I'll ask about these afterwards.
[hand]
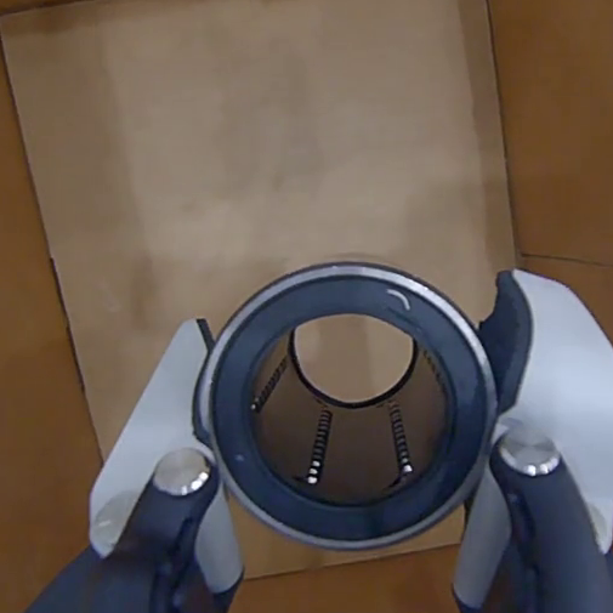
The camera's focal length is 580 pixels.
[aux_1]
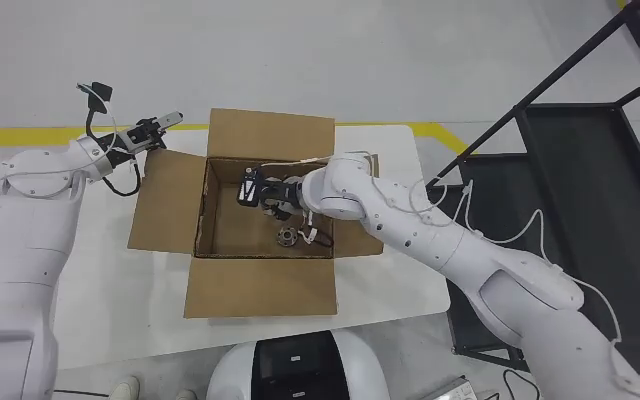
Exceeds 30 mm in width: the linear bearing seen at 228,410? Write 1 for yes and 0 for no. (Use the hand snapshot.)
1
